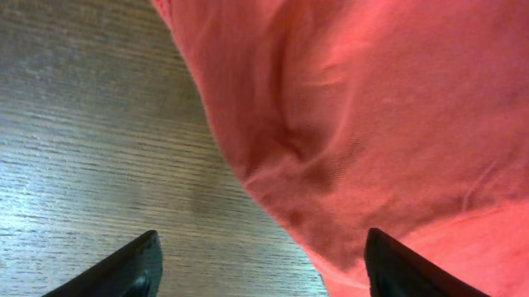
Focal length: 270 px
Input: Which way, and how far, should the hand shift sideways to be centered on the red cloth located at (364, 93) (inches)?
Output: 1.5 to the right
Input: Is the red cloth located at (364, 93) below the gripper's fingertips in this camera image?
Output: no
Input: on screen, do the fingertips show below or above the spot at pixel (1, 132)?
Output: below
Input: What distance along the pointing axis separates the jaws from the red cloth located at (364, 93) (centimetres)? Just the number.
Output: 3.1
